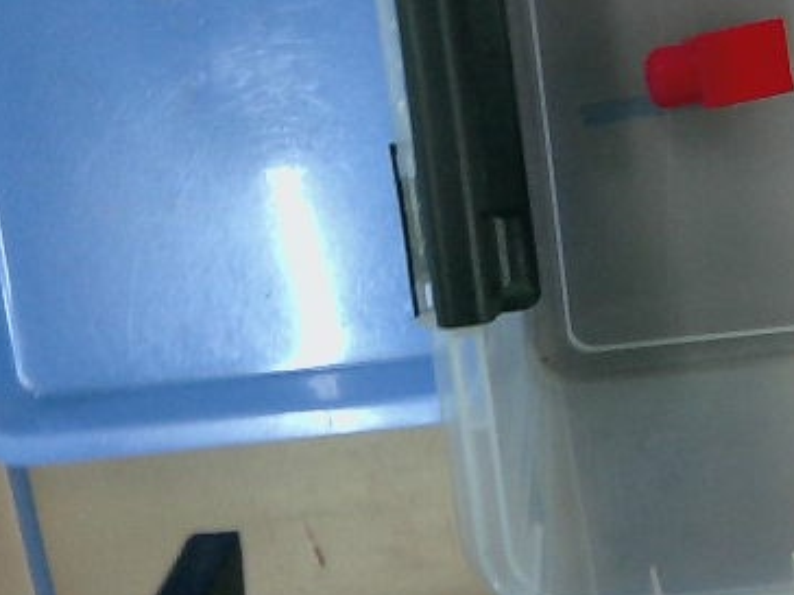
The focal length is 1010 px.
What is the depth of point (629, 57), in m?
0.456
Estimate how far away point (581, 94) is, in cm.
45.9
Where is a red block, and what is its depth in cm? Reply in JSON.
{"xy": [740, 64], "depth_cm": 41.7}
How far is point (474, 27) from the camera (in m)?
0.293
